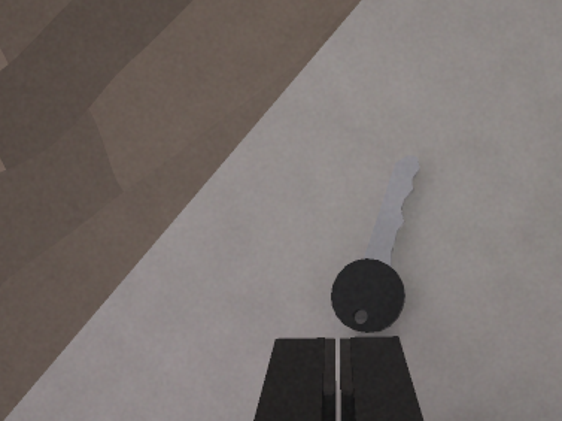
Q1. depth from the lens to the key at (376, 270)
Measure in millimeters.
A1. 133 mm

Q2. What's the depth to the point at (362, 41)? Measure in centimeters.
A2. 15.6 cm

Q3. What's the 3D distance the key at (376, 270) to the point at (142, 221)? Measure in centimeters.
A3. 7.6 cm

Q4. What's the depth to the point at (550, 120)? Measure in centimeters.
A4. 13.2 cm

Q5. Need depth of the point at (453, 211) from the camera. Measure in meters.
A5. 0.134 m

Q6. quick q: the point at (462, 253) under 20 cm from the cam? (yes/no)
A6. Yes

